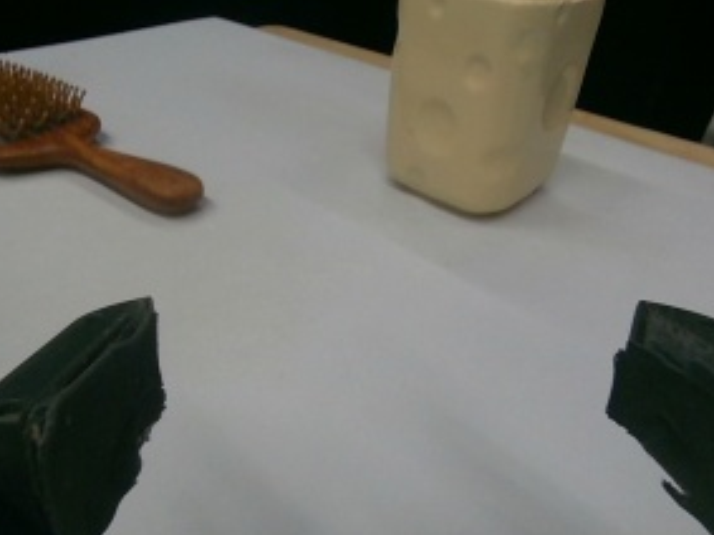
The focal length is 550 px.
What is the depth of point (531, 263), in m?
0.273
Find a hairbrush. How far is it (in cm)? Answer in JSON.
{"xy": [26, 127], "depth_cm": 33.1}
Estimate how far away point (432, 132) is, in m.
0.289
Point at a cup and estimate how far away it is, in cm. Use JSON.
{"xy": [493, 89], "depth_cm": 25.7}
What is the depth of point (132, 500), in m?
0.168
